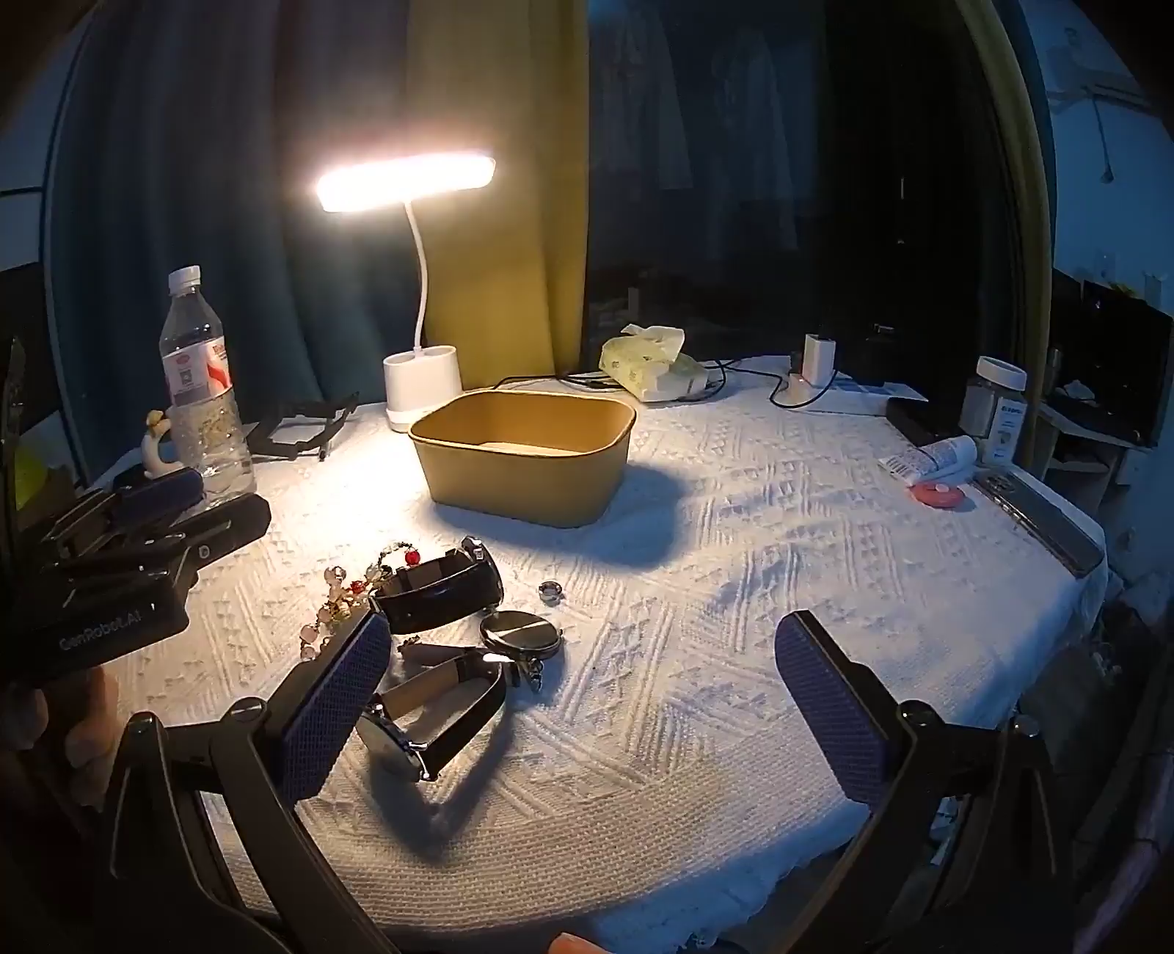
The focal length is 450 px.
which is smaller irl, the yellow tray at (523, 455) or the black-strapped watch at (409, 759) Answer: black-strapped watch
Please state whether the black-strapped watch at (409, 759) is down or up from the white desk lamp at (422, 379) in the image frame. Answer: down
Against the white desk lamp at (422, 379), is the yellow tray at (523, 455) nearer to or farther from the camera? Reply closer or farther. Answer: closer
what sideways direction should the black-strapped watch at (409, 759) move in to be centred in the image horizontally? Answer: right
